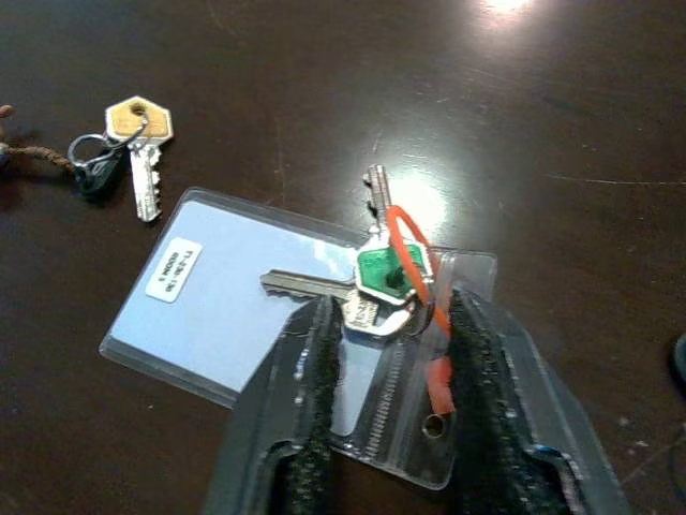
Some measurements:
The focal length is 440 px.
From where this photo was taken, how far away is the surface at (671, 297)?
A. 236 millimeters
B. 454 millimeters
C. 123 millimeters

C

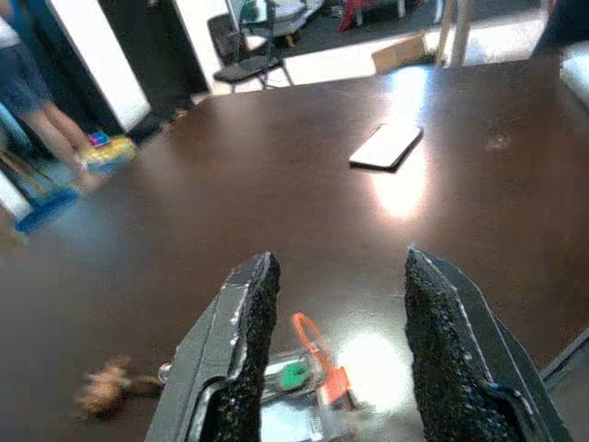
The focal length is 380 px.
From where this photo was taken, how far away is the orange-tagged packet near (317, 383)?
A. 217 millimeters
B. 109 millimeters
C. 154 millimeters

A

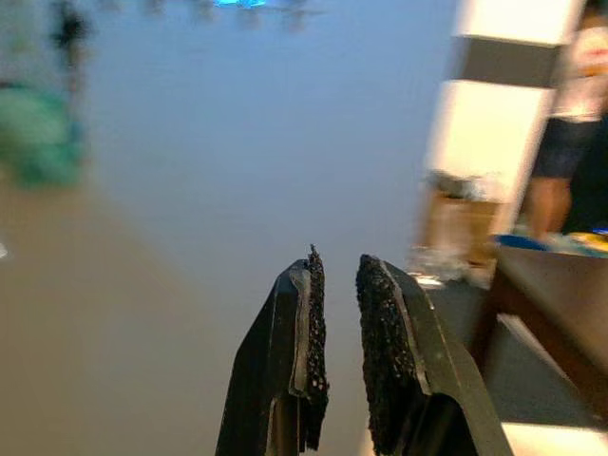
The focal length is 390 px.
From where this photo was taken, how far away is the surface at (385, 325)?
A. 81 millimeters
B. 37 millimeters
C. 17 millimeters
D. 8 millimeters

A

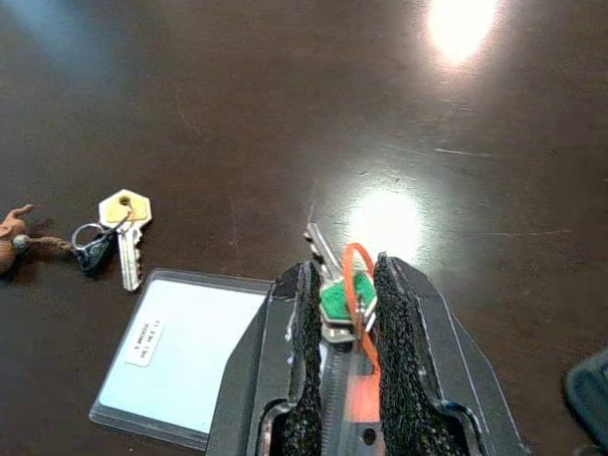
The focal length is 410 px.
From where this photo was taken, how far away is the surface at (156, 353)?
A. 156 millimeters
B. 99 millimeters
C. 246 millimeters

A

